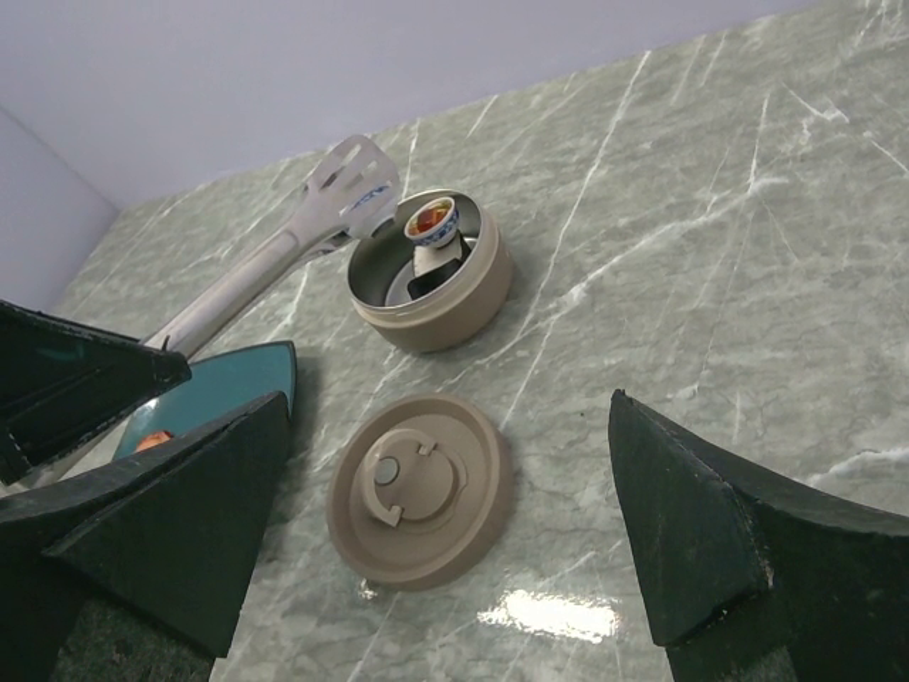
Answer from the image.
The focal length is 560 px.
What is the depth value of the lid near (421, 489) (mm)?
About 321 mm
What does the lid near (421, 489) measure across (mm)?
About 113 mm
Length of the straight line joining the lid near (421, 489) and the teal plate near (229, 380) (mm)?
About 220 mm
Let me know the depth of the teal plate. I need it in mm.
About 454 mm
